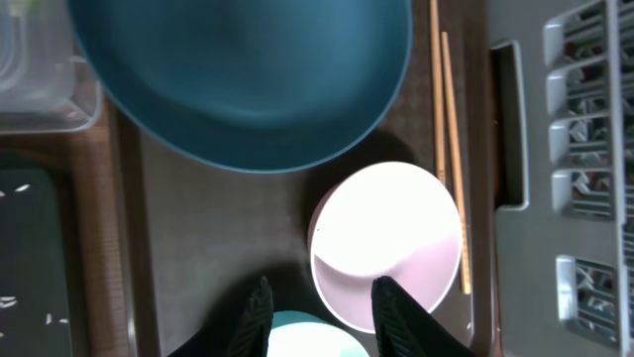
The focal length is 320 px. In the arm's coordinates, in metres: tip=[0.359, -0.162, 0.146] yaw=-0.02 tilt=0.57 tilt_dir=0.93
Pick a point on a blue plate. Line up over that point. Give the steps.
Blue plate: at (259, 80)
Going straight down, the gripper lands at: (246, 223)
Error right in the image ≈ 0.008 m
Error up in the image ≈ 0.105 m
Image right, in the arm's axes = (cos(yaw), sin(yaw)) = (cos(-0.02), sin(-0.02)) = (1.000, -0.020)
Image up, in the arm's axes = (-sin(yaw), cos(yaw)) = (0.020, 1.000)
Move = error right × image right + error up × image up = 0.008 × (1.000, -0.020) + 0.105 × (0.020, 1.000) = (0.010, 0.105) m
Goal = tip + move = (0.359, -0.162) + (0.010, 0.105) = (0.369, -0.057) m
Length of the move = √(0.010² + 0.105²) = 0.105 m
Lined up already (within 0.02 m)? 0.105 ≥ 0.02, so no
